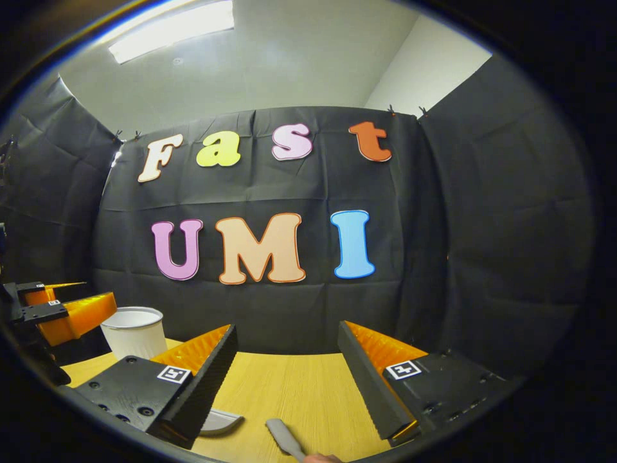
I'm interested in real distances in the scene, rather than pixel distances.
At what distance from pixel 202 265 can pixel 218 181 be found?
14.06 inches

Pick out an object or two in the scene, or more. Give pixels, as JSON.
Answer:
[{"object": "desktop", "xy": [287, 392]}, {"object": "grey broom", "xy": [284, 438]}, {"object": "dustpan", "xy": [220, 421]}, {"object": "white ribbed garbage bin", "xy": [136, 331]}]

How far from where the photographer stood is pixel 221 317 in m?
0.624

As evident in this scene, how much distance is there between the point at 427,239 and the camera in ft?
2.244

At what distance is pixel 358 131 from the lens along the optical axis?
2.440 feet

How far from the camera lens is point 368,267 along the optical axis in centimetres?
67.1

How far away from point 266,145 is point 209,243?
1.541 feet

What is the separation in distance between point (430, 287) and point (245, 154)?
2.994ft

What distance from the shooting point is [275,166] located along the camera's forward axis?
712 mm

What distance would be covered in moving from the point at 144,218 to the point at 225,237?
40.4 centimetres

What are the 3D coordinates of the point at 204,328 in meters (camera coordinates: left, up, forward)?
(0.380, -0.413, 0.613)

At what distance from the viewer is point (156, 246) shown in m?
0.639

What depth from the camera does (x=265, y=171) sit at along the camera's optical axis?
708 millimetres

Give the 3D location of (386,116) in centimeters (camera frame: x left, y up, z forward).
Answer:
(-37.6, 60.0, 76.7)

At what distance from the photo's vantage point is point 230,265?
25.67 inches
